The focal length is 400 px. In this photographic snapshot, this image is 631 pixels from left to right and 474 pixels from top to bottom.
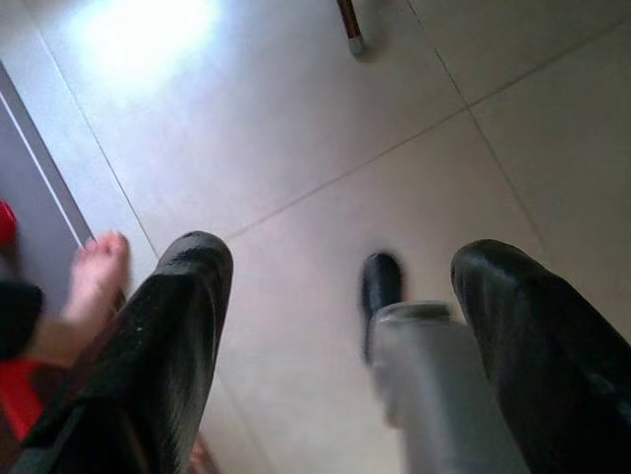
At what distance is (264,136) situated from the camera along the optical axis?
0.662 m

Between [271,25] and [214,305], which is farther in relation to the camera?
[271,25]

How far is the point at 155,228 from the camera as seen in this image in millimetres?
681

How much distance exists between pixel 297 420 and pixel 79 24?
0.766 metres

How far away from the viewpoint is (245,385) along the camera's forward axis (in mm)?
679

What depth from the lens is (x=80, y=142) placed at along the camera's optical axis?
0.678 meters

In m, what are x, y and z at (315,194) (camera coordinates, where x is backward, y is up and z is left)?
(-0.661, 0.067, 0.007)

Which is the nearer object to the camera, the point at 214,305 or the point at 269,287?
the point at 214,305

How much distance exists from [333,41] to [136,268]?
505mm

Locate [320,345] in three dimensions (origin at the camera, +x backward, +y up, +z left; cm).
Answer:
(-67.1, -18.6, -0.3)

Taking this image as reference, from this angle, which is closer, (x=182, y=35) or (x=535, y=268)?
(x=535, y=268)

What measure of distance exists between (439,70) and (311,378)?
0.553 m

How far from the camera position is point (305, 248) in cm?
66.5

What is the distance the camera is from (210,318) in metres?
0.082

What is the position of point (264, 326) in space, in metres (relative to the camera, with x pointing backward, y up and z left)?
(-0.672, -0.154, 0.092)

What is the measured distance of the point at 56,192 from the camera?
2.247 feet

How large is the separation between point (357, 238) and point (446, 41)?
1.150 ft

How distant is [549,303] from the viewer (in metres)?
0.068

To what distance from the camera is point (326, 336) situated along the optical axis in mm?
670

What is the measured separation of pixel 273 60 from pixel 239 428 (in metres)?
0.624

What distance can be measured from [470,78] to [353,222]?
0.994 feet
